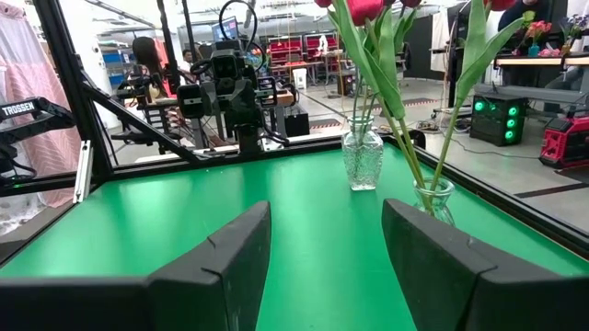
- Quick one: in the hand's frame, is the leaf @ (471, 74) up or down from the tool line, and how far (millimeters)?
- In the gripper frame, the vertical correction needed to align with the leaf @ (471, 74) is 36 millimeters up.
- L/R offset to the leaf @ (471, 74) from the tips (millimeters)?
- To be in line with the leaf @ (471, 74), the fingertips should slide 162 millimeters to the right.
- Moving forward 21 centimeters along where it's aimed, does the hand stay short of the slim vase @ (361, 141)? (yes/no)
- Yes
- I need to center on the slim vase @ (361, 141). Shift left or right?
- Compared with the jaws, the slim vase @ (361, 141) is off to the right.
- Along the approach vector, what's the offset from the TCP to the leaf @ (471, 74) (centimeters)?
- The approach depth from the fingertips to the leaf @ (471, 74) is about 20.7 centimeters.
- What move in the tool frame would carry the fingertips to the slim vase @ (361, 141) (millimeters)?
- The fingertips will meet the slim vase @ (361, 141) after a gripper-frame move of 108 millimeters to the right, 92 millimeters down and 419 millimeters forward.
